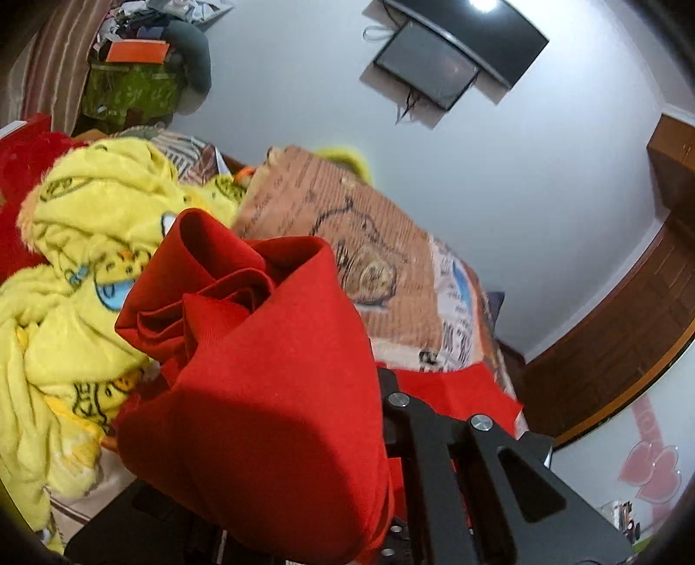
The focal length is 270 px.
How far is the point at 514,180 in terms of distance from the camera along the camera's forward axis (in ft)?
3.614

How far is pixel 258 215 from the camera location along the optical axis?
337mm

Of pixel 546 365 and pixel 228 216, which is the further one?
pixel 546 365

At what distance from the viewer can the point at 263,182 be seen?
361 millimetres

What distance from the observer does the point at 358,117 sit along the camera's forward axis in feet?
3.400

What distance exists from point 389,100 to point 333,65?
0.981ft

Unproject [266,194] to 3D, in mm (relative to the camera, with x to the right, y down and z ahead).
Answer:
(-113, -122, 353)

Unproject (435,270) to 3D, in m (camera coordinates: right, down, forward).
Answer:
(0.204, -0.022, 0.587)

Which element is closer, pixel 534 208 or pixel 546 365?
pixel 534 208

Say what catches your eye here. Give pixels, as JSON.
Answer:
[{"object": "fuzzy yellow blanket", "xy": [87, 261]}]

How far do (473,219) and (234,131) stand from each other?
131.3cm

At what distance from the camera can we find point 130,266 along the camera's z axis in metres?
0.183

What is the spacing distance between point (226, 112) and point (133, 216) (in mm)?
1175

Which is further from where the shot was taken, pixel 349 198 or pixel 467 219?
pixel 467 219

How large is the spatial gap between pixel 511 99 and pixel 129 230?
1431 mm

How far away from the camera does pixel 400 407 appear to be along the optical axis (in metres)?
0.074

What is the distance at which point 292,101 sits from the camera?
1000mm

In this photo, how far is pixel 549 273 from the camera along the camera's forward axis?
1.401m
